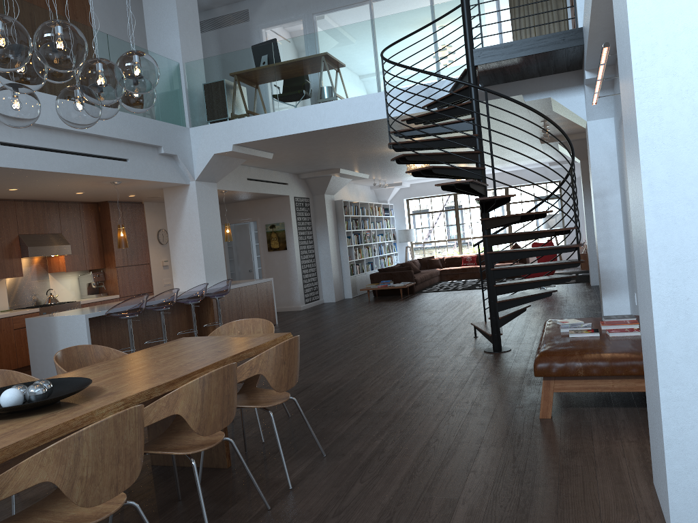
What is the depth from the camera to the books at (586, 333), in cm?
481.5
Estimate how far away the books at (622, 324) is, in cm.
500.4
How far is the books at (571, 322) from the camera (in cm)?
540.0
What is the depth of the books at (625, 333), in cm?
469.3
